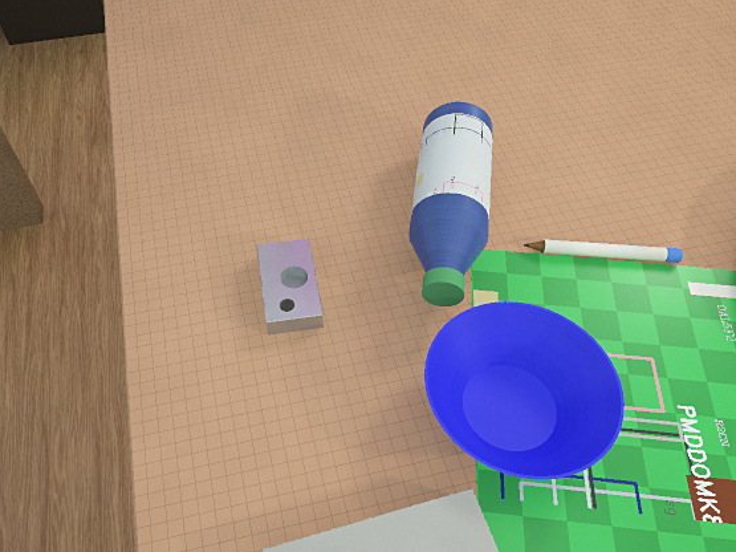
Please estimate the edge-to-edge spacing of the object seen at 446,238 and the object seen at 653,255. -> around 4 cm
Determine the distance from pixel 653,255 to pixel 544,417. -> around 17 cm
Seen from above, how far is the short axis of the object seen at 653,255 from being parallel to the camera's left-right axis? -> around 89 deg
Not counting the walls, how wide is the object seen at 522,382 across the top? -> around 12 cm
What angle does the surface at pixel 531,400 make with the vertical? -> around 90 deg
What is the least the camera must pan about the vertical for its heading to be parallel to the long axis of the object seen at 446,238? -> around 4 deg
